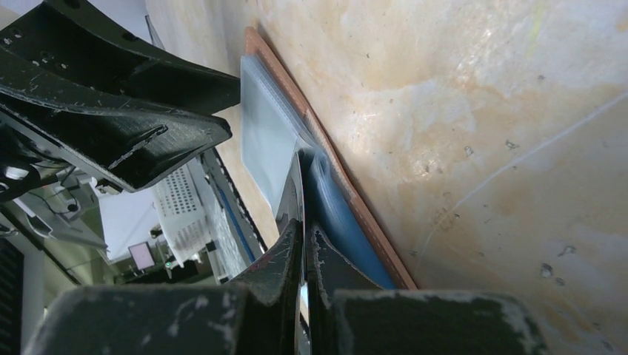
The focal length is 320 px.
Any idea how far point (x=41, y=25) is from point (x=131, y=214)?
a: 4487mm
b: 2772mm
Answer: a
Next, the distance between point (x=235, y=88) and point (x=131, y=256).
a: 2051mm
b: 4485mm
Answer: b
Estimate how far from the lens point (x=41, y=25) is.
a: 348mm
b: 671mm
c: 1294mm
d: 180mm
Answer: d
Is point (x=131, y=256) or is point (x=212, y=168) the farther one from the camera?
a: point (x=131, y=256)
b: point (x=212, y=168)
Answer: a
